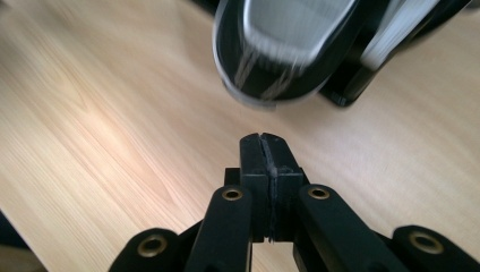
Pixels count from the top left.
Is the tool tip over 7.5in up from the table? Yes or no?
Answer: No
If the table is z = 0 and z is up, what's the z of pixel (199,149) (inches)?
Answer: About 0.0in
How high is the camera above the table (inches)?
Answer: About 9.7in
